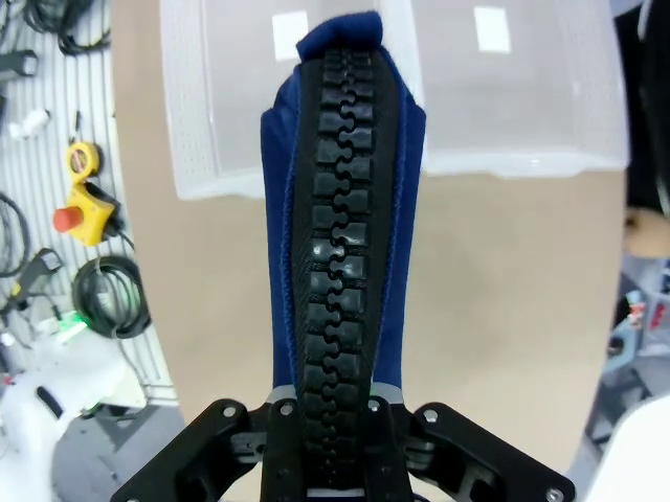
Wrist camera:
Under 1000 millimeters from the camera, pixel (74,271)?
Yes.
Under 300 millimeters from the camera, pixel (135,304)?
No.
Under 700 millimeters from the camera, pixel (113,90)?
Yes.
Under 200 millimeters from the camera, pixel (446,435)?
Yes.
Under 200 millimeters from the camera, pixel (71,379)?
No.
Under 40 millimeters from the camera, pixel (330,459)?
No.
